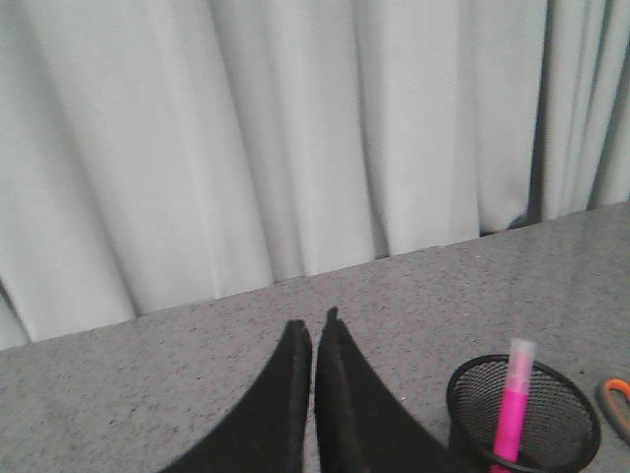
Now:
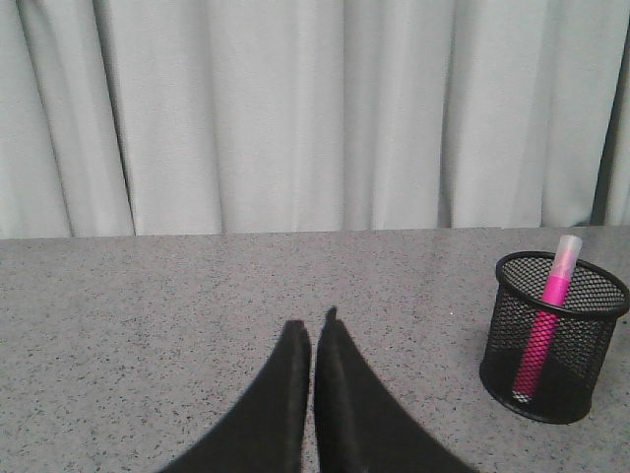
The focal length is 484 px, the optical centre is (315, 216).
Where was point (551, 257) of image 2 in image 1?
[505, 360]
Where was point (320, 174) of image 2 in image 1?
[237, 237]
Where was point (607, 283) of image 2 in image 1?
[566, 391]
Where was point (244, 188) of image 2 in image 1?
[151, 261]
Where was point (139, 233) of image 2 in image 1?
[34, 339]
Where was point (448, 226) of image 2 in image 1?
[386, 252]
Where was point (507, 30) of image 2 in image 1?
[422, 46]
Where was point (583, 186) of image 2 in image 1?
[517, 184]
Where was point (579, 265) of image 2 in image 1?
[535, 368]
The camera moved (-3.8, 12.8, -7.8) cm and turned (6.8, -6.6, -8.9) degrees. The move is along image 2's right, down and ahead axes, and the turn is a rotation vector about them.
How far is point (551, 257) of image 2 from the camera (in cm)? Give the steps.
Match in image 1: (505, 360)
Lens distortion: small
With the camera's turn undone = (505, 360) rotated by (-6.8, 6.6, 8.9) degrees = (551, 471)
Shift in y = 471 − 257 = 214 px
Pixels from centre = 471 − 216 = 255 px
Depth = (focal length × move down − pixels from centre × move ahead) ÷ shift = (484 × 12.8 − 255 × (-7.8)) ÷ 214 = (6195.2 − (-1989)) ÷ 214 = 8184.2 ÷ 214 = 38.2 cm
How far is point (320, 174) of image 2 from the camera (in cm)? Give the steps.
Match in image 1: (237, 237)
Lens distortion: small
With the camera's turn undone = (237, 237) rotated by (-6.8, 6.6, 8.9) degrees = (286, 286)
Shift in y = 286 − 174 = 112 px
Pixels from centre = 286 − 216 = 70 px
Depth = (focal length × move down − pixels from centre × move ahead) ÷ shift = (484 × 12.8 − 70 × (-7.8)) ÷ 112 = (6195.2 − (-546)) ÷ 112 = 6741.2 ÷ 112 = 60.2 cm
